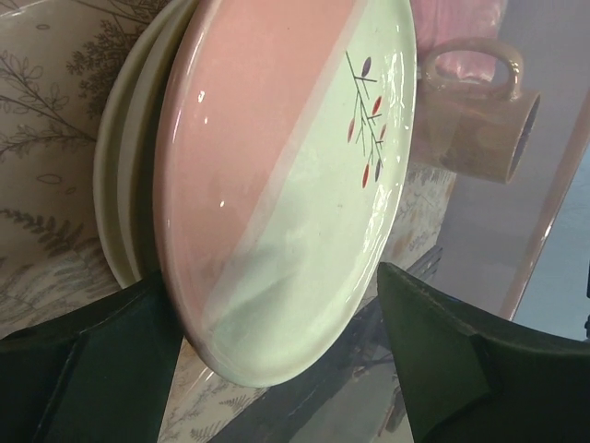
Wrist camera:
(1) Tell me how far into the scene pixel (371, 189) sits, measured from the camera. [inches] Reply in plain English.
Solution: In camera coordinates, pixel (371, 189) has a depth of 9.2 inches.
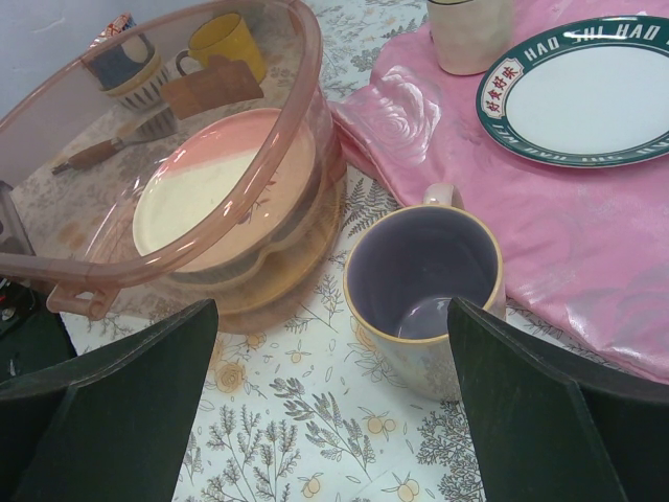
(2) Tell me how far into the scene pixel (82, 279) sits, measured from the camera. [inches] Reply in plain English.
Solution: In camera coordinates, pixel (82, 279) has a depth of 9.9 inches.
